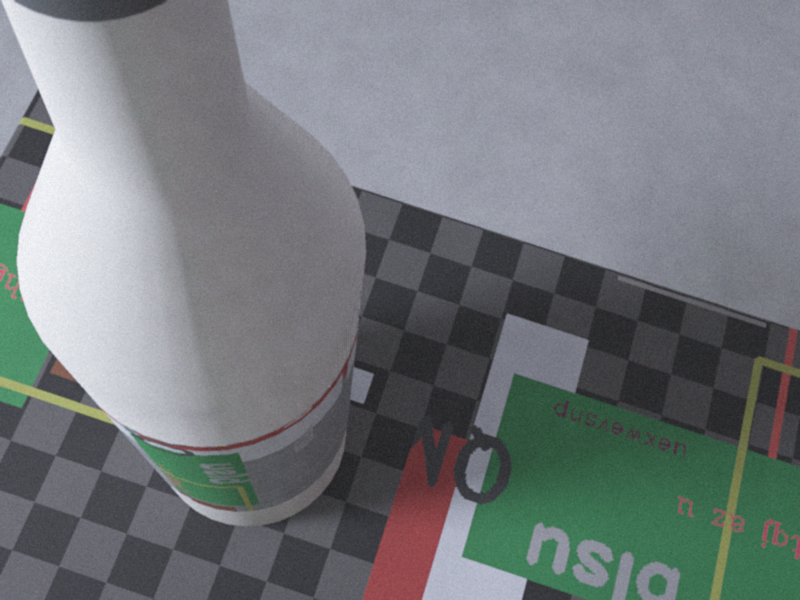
Can you tell me whether pixel (469, 186) or pixel (196, 287) is closer to the camera? Answer: pixel (196, 287)
Which has the larger depth value, pixel (755, 439) or pixel (186, 454)? Answer: pixel (755, 439)
Let me know the depth of pixel (90, 170). Round it. Answer: 0.15 meters
farther from camera: pixel (741, 324) than pixel (227, 500)? Return a boolean. Answer: true
If you stretched a string from pixel (90, 170) straight to pixel (196, 287), how long would it be? Round it. Answer: 0.03 meters
Q: distance between pixel (755, 439) and pixel (227, 500)? Round it. Answer: 0.23 meters
What is the distance between pixel (186, 454) and pixel (741, 324), measured point to point? Round it. Answer: 0.27 meters
